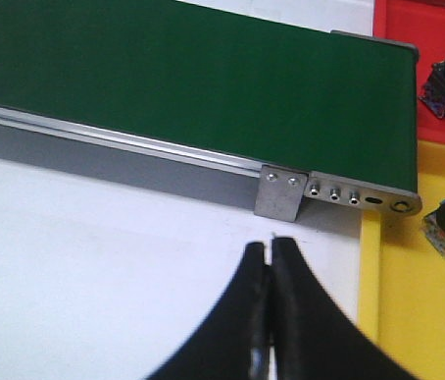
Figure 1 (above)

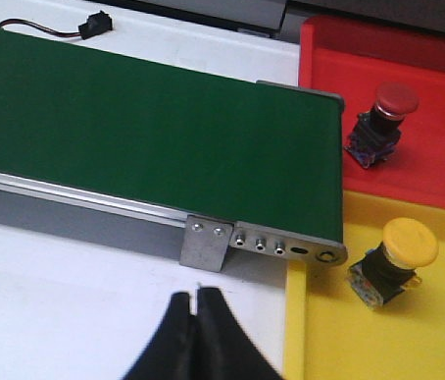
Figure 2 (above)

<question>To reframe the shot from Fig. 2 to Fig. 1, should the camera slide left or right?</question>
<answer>left</answer>
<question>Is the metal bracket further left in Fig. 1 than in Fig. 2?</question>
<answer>no</answer>
